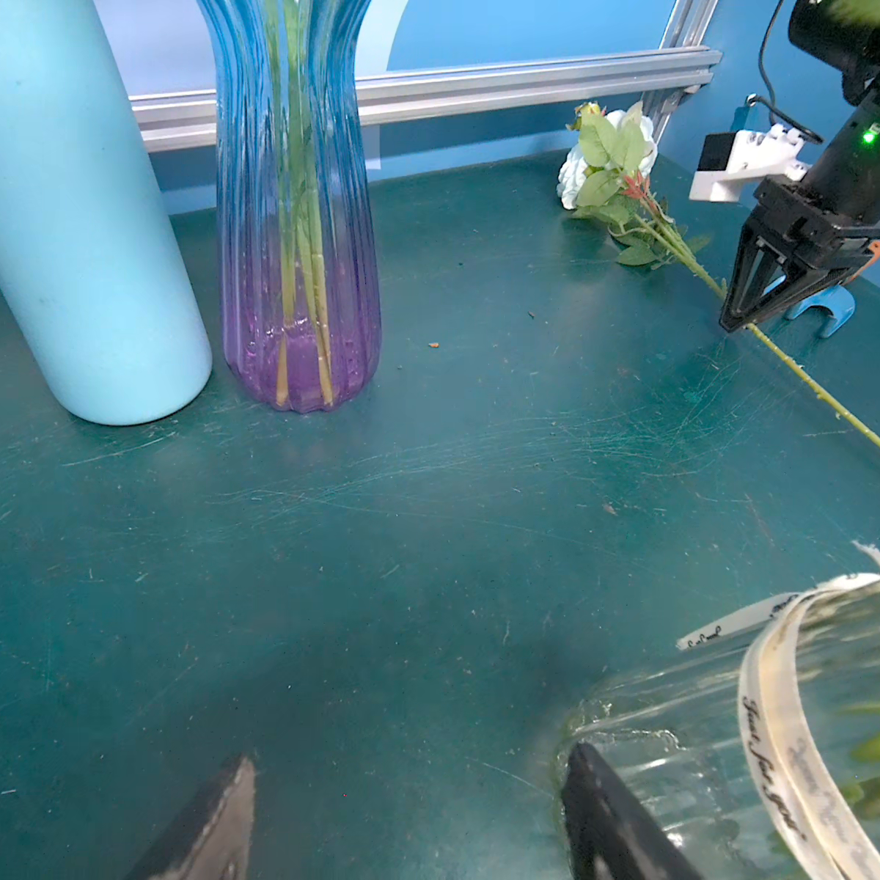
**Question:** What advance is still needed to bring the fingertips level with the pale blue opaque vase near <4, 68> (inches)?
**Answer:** 6.1 in

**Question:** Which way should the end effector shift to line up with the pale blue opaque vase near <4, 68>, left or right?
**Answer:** Left

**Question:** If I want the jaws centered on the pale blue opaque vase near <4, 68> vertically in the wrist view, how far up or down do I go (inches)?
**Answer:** Up 5.1 in

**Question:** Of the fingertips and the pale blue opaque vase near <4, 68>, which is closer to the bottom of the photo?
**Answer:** The fingertips

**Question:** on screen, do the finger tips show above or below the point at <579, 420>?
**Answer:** Below

